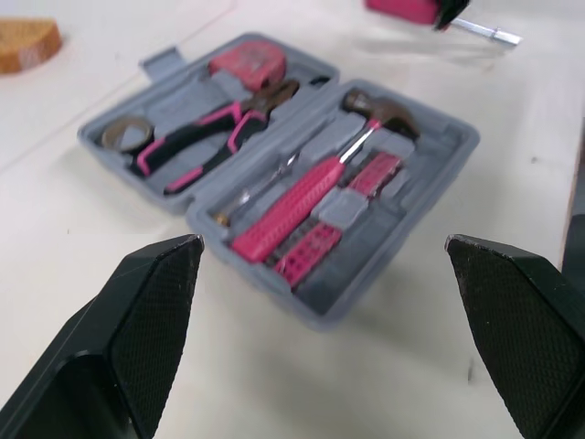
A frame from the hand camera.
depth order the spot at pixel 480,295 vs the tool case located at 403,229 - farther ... The tool case located at 403,229.
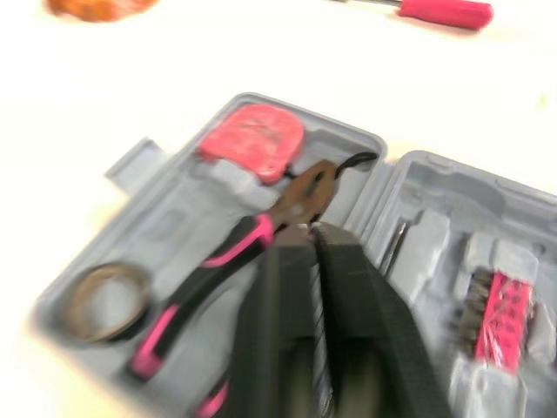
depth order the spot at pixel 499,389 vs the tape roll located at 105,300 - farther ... The tape roll located at 105,300.
